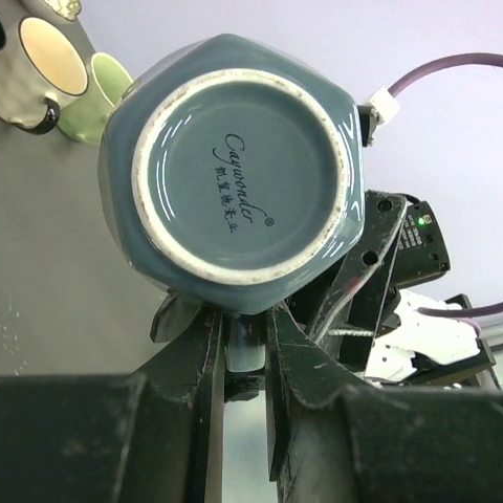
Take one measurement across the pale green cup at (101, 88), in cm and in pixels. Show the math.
True size ≈ 11.7 cm
Opposite edges: (74, 139), (116, 61)
Size in pixels = √((116 − 74)² + (139 − 61)²) = 89 px
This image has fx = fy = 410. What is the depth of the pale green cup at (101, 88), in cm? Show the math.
Depth = focal length × true size ÷ size in pixels = 410 × 11.7 ÷ 89 = 53.9 cm
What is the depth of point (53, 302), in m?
0.434
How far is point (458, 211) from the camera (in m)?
0.685
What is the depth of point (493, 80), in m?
0.600
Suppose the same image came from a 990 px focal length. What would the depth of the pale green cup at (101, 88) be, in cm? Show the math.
Depth = focal length × true size ÷ size in pixels = 990 × 11.7 ÷ 89 = 130.1 cm
